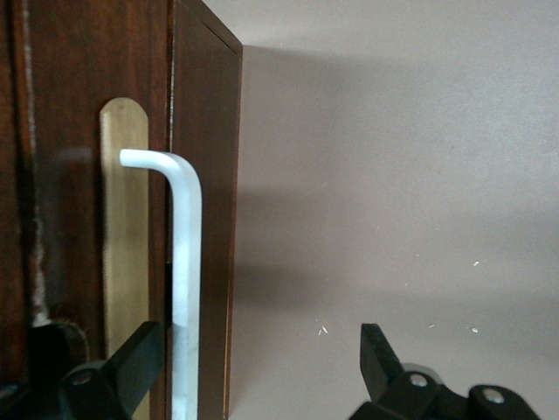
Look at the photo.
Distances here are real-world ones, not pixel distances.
[INFO] pixel (113,175) ↔ pixel (209,197) distance: 0.098 metres
[INFO] pixel (209,197) camera range: 0.237 metres
[INFO] farther-by pixel (501,308) vs pixel (38,23): 0.155 metres
[INFO] range offset pixel (444,262) behind pixel (153,167): 0.123 metres
[INFO] distance from pixel (501,308) to pixel (38,23): 0.319 metres
[INFO] farthest of pixel (474,387) and pixel (113,175): Pixel (113,175)
